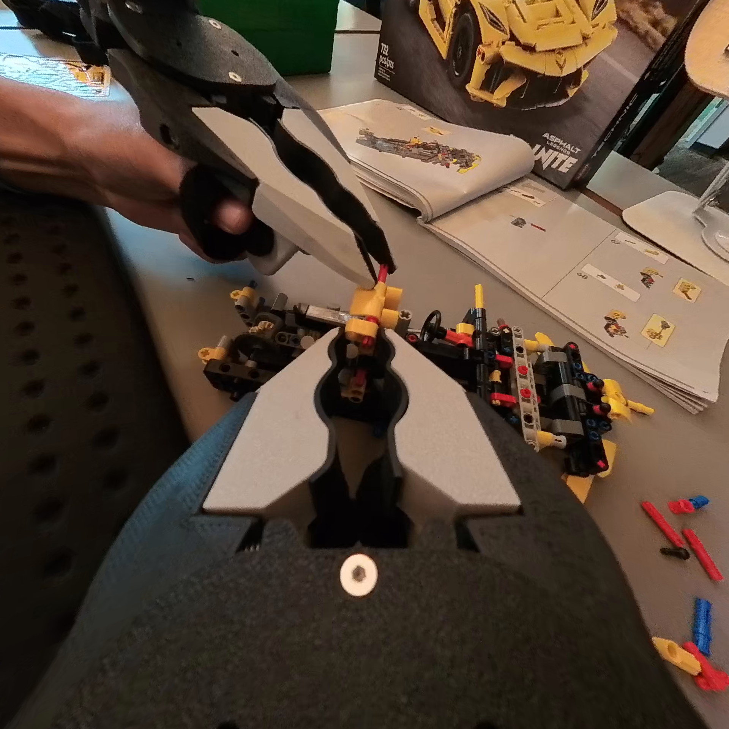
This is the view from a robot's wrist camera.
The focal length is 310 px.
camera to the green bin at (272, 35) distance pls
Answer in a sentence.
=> From the lens, the green bin at (272, 35) is about 428mm away.
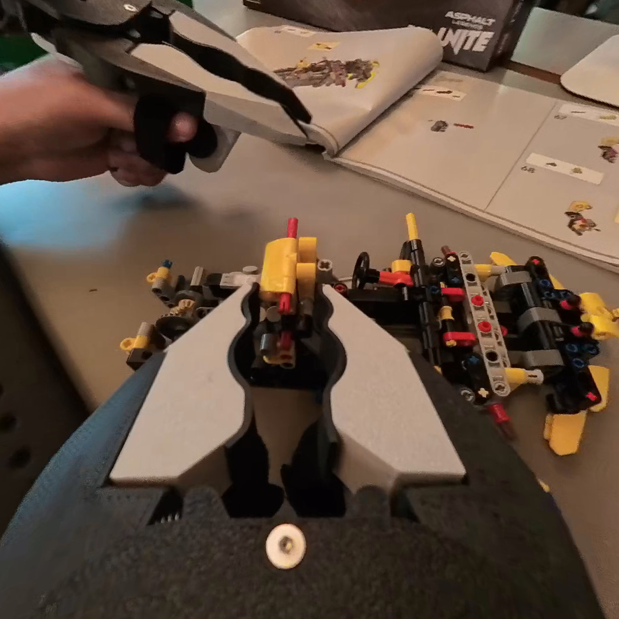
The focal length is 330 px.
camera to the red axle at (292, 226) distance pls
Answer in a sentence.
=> From the lens, the red axle at (292, 226) is about 158mm away.
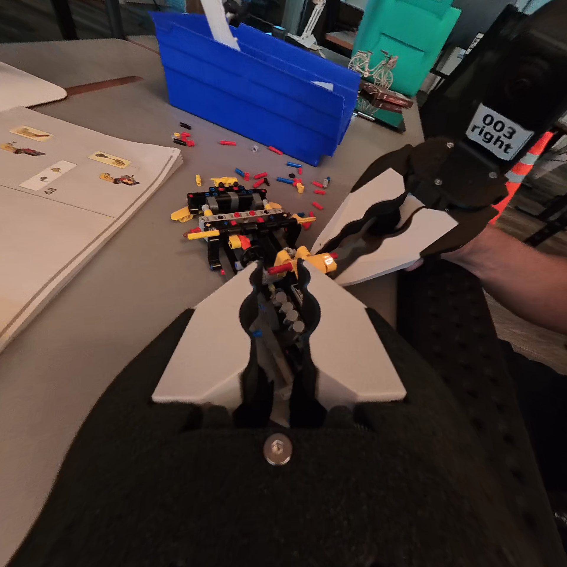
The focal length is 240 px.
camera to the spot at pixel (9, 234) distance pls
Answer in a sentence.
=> From the lens, the spot at pixel (9, 234) is about 183mm away.
